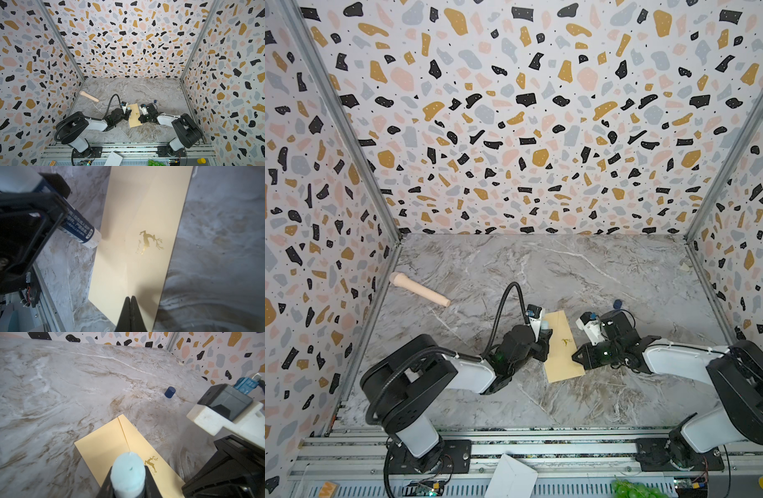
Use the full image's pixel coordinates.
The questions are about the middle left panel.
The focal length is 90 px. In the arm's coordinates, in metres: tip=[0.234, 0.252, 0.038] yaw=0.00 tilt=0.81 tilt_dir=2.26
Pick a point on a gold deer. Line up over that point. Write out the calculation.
Gold deer: at (146, 239)
Going straight down, the gripper lands at: (136, 296)
Error right in the image ≈ 0.015 m
Error up in the image ≈ 0.060 m
Image right, in the arm's axes = (cos(yaw), sin(yaw)) = (cos(0.00), sin(0.00)) = (1.000, 0.000)
Image up, in the arm's axes = (-sin(yaw), cos(yaw)) = (0.000, 1.000)
Move = error right × image right + error up × image up = 0.015 × (1.000, 0.000) + 0.060 × (0.000, 1.000) = (0.015, 0.060) m
Goal = tip + move = (0.234, 0.252) + (0.015, 0.060) = (0.249, 0.312) m
Length of the move = √(0.015² + 0.060²) = 0.062 m
Lined up already (within 0.02 m)? 0.062 ≥ 0.02, so no
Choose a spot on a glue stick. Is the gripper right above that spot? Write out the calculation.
Glue stick: at (80, 229)
Going straight down, the gripper lands at: (136, 296)
Error right in the image ≈ -0.038 m
Error up in the image ≈ 0.068 m
Image right, in the arm's axes = (cos(yaw), sin(yaw)) = (cos(0.00), sin(0.00)) = (1.000, 0.000)
Image up, in the arm's axes = (-sin(yaw), cos(yaw)) = (0.000, 1.000)
Move = error right × image right + error up × image up = -0.038 × (1.000, 0.000) + 0.068 × (0.000, 1.000) = (-0.038, 0.068) m
Goal = tip + move = (0.234, 0.252) + (-0.038, 0.068) = (0.196, 0.320) m
Length of the move = √((-0.038)² + 0.068²) = 0.078 m
Lined up (within 0.02 m)? 0.078 ≥ 0.02, so no
